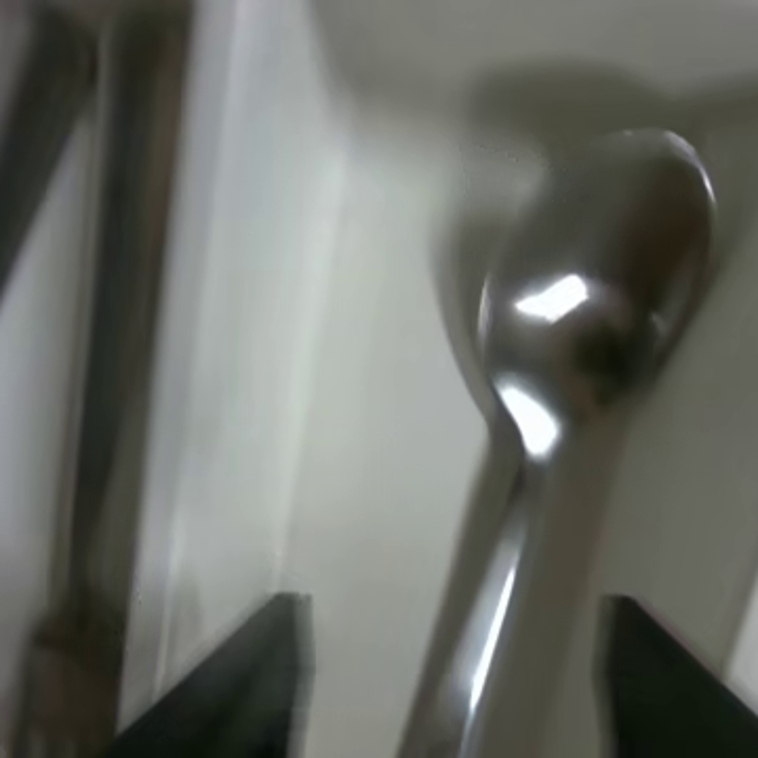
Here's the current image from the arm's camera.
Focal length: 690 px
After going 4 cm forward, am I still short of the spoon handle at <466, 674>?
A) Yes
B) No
A) Yes
